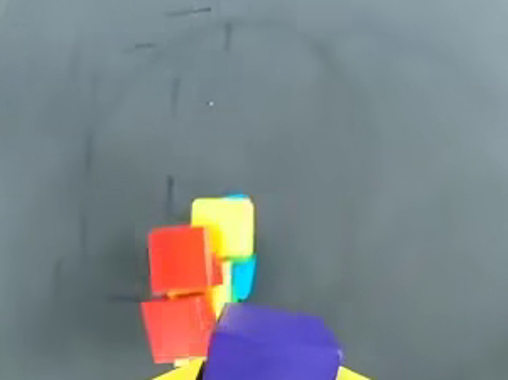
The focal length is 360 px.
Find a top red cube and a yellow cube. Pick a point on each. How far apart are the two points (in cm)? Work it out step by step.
Top red cube: pixel (184, 267), depth ≈ 16.3 cm
Yellow cube: pixel (226, 217), depth ≈ 19.2 cm
Offset across the image ≈ 3.0 cm
Depth offset = 19.2 - 16.3 = 2.9 cm
Distance = sqrt(offset across the image^2 + depth offset^2) = sqrt(3.0^2 + 2.9^2) = 4.2 cm
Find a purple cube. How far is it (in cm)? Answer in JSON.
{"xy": [274, 360], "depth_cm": 7.6}
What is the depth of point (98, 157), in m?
0.294
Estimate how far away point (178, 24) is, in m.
0.295
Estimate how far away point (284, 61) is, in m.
0.284
